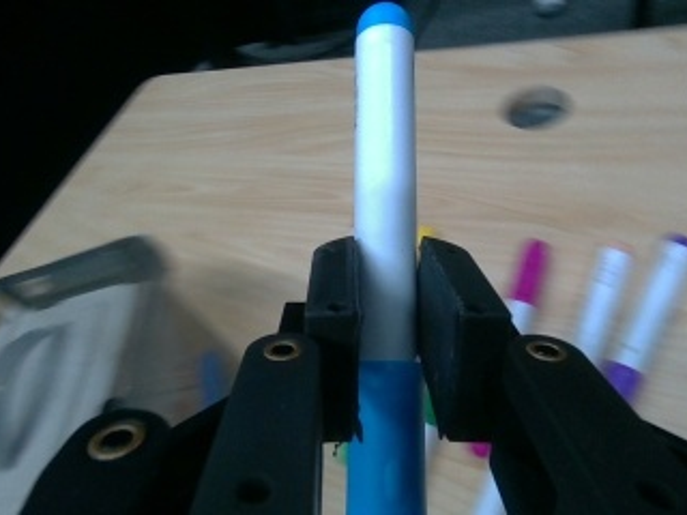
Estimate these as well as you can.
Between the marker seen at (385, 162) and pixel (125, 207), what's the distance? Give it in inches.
18.9 inches
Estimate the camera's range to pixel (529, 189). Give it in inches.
13.1 inches
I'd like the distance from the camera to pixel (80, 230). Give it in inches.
20.8 inches
